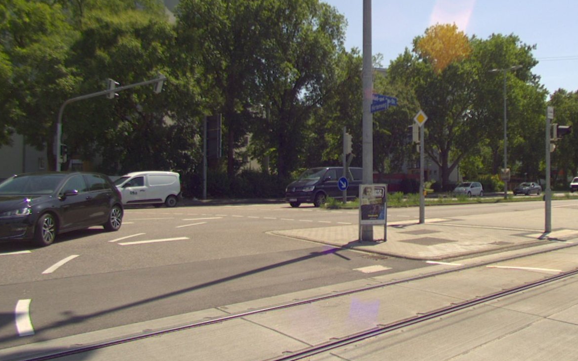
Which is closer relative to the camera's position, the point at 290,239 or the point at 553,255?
the point at 553,255

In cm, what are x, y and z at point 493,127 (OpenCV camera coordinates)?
(2338, -592, 5416)

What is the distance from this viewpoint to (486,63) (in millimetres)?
53507

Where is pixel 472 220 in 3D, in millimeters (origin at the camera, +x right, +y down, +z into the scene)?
(6417, 1363, 16722)

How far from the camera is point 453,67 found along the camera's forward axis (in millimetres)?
48869

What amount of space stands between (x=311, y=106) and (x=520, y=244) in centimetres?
3014

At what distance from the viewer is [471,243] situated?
1081cm

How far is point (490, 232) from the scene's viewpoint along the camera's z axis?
1300 cm

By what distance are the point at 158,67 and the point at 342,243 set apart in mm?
21420

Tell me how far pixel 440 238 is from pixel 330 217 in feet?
20.1

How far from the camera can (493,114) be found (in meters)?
54.3

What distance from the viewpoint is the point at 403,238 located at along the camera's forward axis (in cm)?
1166

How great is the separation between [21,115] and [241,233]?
2611cm

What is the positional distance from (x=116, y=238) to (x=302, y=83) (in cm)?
2809

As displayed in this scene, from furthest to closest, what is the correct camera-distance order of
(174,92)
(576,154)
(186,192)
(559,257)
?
(576,154), (174,92), (186,192), (559,257)

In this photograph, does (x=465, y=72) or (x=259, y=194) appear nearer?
(x=259, y=194)

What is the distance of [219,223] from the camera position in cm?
1525

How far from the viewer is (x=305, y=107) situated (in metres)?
39.9

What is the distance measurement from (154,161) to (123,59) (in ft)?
22.5

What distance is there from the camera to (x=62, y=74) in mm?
28318

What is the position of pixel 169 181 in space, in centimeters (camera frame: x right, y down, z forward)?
(-588, 3, 2554)

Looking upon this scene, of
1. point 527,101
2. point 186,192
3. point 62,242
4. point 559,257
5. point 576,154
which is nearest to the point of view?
point 559,257

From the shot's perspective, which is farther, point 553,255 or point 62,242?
point 62,242
